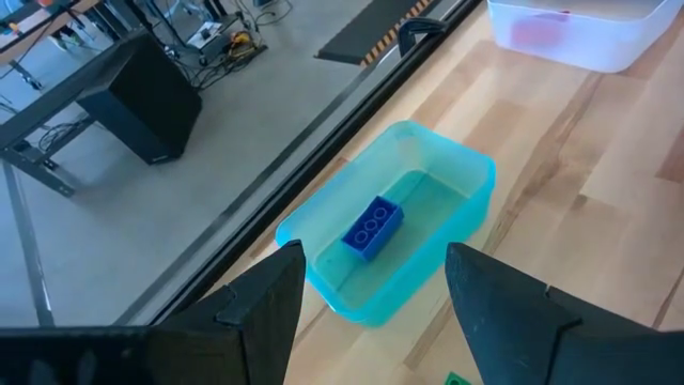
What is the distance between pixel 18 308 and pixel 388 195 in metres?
2.495

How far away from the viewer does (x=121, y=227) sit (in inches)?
80.44

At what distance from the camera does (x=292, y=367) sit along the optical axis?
0.319 meters

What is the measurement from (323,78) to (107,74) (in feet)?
4.132

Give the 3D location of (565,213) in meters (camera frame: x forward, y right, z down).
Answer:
(0.316, 0.203, 0.016)

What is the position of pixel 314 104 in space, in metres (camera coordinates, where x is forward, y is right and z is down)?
(2.105, -0.185, -0.555)

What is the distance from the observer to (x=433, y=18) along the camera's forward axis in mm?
552

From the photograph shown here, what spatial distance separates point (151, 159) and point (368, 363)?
7.875 ft

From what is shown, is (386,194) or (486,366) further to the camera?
(386,194)

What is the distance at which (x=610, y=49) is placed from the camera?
370mm

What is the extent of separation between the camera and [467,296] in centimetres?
9.1

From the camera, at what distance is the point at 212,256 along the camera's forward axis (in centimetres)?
41.4

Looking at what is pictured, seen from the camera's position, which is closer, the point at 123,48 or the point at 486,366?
the point at 486,366

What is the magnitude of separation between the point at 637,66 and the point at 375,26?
2158 mm

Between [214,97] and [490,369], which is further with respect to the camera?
[214,97]

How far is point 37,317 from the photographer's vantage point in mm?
1821

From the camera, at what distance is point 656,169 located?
1.018 ft

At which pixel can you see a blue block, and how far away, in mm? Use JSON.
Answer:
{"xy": [374, 228], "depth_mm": 349}
